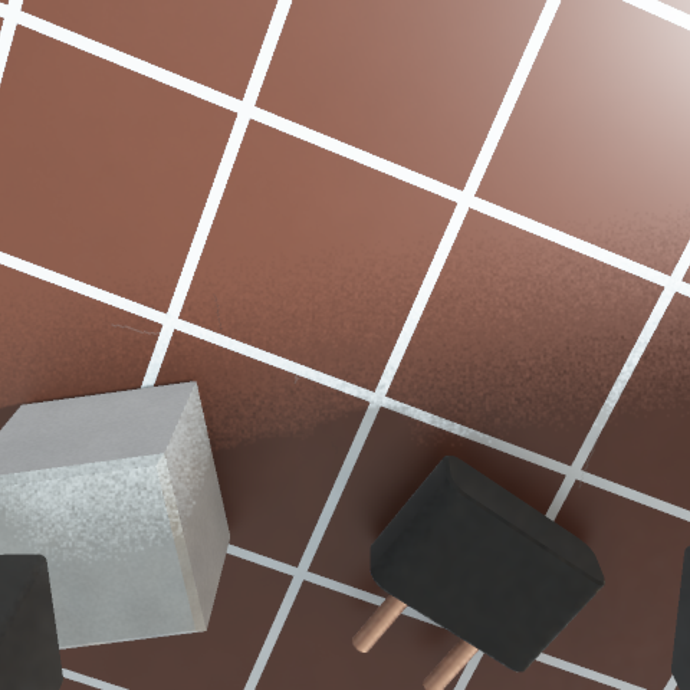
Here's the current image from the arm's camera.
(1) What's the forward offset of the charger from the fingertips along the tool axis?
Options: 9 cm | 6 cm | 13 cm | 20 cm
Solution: 6 cm
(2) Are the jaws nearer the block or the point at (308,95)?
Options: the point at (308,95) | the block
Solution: the block
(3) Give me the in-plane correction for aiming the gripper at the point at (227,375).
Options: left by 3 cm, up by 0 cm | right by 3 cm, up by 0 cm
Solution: left by 3 cm, up by 0 cm
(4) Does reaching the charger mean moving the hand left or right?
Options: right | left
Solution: right
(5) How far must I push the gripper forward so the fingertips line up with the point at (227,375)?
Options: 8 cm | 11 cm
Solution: 8 cm
